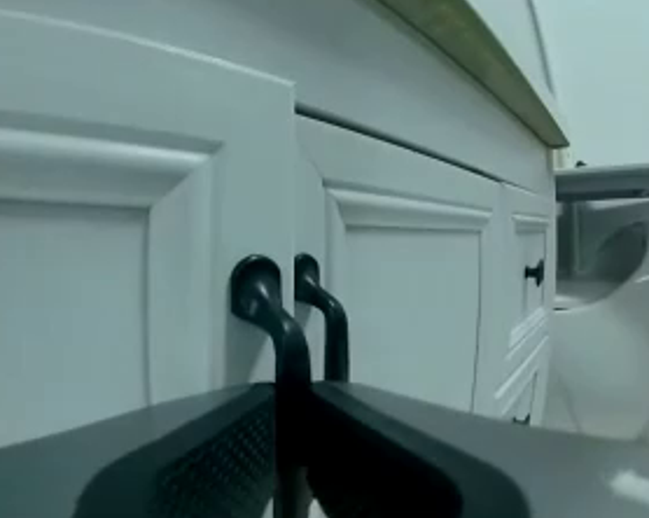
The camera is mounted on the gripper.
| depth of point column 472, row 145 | 29.6cm |
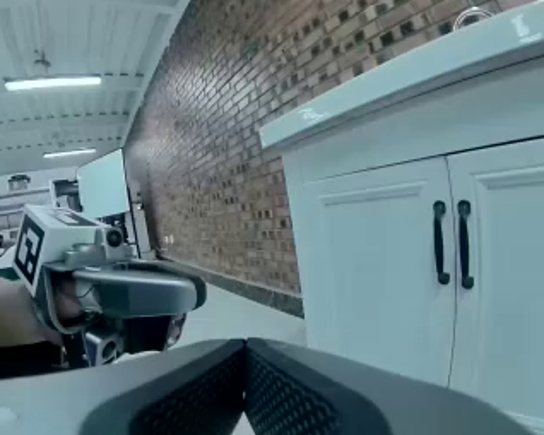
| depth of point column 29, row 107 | 254.2cm |
